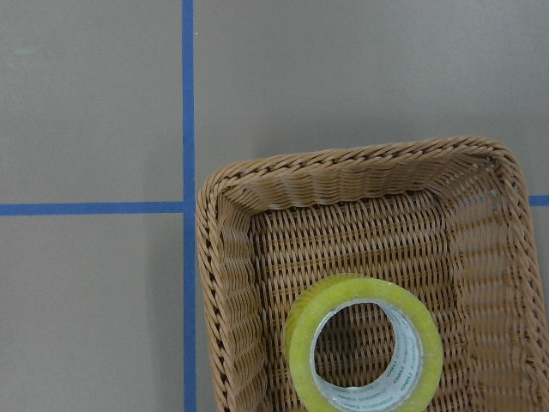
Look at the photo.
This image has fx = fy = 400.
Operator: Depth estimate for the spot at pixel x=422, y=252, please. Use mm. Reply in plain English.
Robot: Its depth is about 343 millimeters.
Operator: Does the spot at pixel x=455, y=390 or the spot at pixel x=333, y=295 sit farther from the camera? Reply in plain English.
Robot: The spot at pixel x=455, y=390 is the more distant one.
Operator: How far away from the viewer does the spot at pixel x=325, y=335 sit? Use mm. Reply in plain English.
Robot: About 336 millimeters.
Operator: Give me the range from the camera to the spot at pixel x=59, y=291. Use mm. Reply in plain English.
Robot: Roughly 338 millimeters from the viewpoint.
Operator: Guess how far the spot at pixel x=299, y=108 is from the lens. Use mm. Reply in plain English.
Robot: Its depth is about 364 millimeters.
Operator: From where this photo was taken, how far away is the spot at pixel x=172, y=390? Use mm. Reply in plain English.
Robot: The depth is 336 millimeters.
